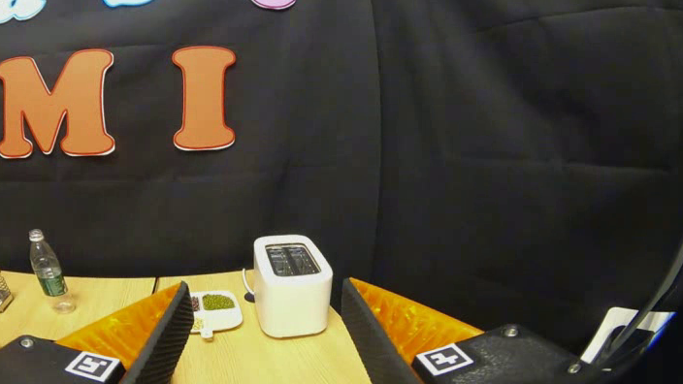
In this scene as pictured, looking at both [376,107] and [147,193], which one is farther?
[376,107]

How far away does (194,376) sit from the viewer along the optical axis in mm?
392

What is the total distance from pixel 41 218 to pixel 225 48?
778 mm

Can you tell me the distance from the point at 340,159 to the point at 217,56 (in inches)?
20.56

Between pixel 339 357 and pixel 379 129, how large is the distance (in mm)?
828

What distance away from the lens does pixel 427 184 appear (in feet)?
3.173

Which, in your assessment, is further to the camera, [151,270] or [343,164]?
[343,164]

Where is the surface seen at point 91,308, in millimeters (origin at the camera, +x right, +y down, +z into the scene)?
(-541, 346, 500)

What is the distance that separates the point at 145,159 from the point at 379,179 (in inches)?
30.41

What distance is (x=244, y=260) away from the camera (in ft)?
2.955

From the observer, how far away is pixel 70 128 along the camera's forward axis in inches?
21.64

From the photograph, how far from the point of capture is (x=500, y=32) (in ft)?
2.274

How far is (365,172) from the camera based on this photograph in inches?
41.87

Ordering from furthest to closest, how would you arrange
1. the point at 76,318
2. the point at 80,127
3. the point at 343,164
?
the point at 343,164
the point at 80,127
the point at 76,318

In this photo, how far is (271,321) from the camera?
1.646 ft

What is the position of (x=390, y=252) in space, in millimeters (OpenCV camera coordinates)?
(184, 248, 1098)

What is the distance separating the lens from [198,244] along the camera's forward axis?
812 mm

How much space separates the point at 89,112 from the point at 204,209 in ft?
1.457

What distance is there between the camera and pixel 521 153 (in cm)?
72.8

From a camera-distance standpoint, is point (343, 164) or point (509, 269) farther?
point (343, 164)

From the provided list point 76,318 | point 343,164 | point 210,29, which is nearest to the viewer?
point 76,318

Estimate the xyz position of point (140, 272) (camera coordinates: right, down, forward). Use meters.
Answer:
(-0.555, 0.288, 0.733)

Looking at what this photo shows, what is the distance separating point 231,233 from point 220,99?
0.440m
